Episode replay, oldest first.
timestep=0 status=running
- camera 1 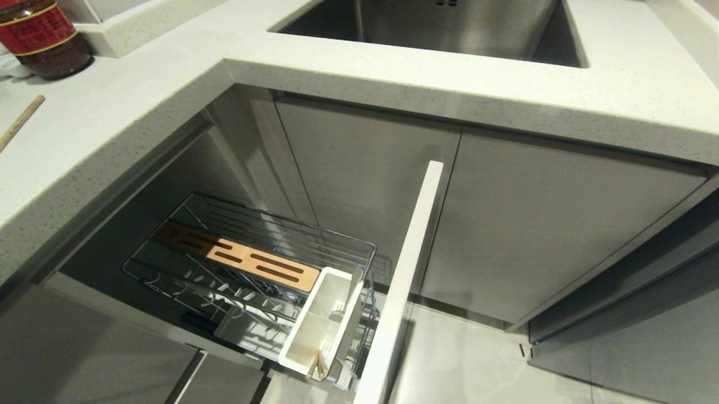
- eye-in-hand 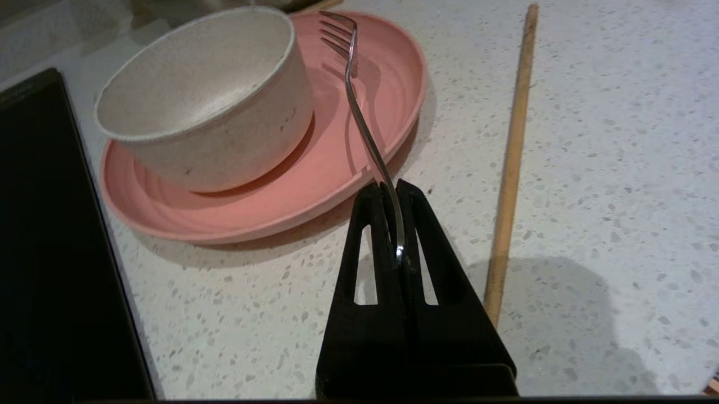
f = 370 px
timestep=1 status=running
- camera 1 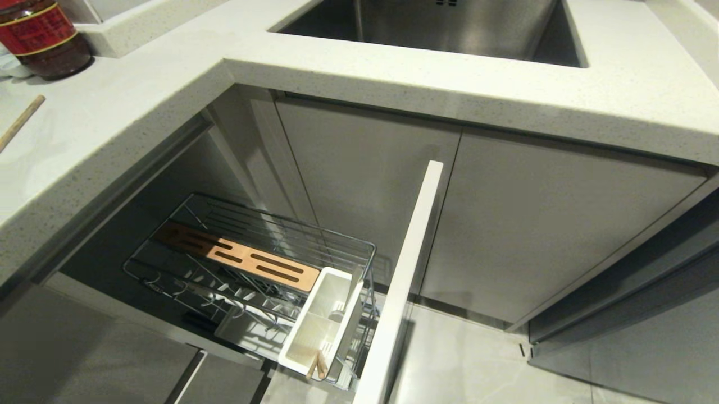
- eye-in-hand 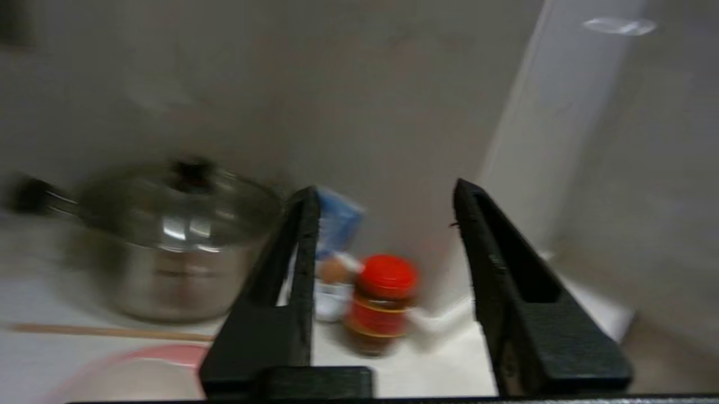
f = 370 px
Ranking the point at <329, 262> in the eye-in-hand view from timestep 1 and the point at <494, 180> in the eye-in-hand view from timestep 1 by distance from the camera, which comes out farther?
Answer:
The point at <329, 262> in the eye-in-hand view from timestep 1, I'd say.
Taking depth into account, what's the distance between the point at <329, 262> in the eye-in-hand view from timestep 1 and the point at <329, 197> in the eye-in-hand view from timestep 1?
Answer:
About 10.6 cm apart.
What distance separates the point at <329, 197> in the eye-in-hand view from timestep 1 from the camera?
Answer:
Estimated at 55.2 cm.
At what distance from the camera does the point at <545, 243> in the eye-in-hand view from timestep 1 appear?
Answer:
About 73.0 cm from the camera.
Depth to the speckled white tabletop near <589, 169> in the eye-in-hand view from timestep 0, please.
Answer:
It's roughly 16.9 cm from the lens.
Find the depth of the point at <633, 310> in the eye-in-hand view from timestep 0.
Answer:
Its depth is about 13.0 cm.
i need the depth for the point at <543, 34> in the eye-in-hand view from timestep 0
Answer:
23.7 cm, roughly.
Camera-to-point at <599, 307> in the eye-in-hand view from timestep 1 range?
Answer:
I'd say 67.5 cm.
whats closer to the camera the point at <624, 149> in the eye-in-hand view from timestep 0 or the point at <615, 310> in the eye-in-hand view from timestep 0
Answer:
The point at <615, 310> in the eye-in-hand view from timestep 0 is nearer the lens.
